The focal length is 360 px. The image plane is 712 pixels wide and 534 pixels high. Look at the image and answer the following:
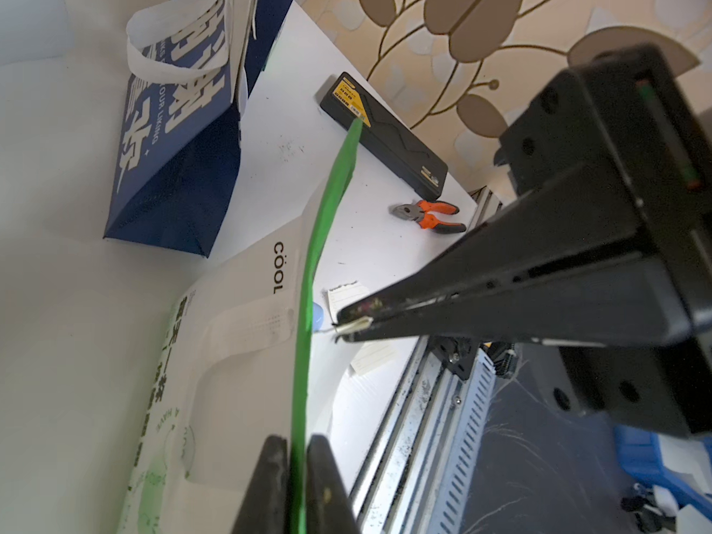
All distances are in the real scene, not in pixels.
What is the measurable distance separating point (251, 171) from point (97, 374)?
10.73 inches

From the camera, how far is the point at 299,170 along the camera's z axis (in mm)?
491

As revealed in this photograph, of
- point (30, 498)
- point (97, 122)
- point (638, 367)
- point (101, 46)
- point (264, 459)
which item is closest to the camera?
point (264, 459)

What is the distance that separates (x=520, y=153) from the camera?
0.150m

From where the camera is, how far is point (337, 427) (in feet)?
1.272

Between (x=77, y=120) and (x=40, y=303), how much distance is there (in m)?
0.186

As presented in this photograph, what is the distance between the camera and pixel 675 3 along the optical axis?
1.785 feet

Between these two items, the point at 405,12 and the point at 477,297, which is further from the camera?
the point at 405,12

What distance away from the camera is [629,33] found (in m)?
0.579

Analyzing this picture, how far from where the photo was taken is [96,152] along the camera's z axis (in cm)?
32.9

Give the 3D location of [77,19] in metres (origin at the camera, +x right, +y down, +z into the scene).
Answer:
(-0.330, -0.276, 0.368)

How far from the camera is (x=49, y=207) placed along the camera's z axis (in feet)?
0.939

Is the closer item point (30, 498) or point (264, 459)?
point (264, 459)

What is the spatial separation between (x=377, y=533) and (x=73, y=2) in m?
0.649

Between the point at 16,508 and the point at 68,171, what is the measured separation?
0.262 meters

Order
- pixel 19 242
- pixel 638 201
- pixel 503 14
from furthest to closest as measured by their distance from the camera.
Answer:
pixel 503 14 > pixel 19 242 > pixel 638 201

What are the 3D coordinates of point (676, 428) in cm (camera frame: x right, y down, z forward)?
(9.7, 4.7, 13.3)

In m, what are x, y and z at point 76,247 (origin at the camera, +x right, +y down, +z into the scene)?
(-0.254, -0.016, 0.289)

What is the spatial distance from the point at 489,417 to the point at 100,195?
532 mm

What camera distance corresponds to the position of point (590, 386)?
154 mm

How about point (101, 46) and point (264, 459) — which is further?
point (101, 46)

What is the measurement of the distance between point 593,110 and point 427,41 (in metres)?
0.664

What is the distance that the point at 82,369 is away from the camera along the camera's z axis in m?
0.264
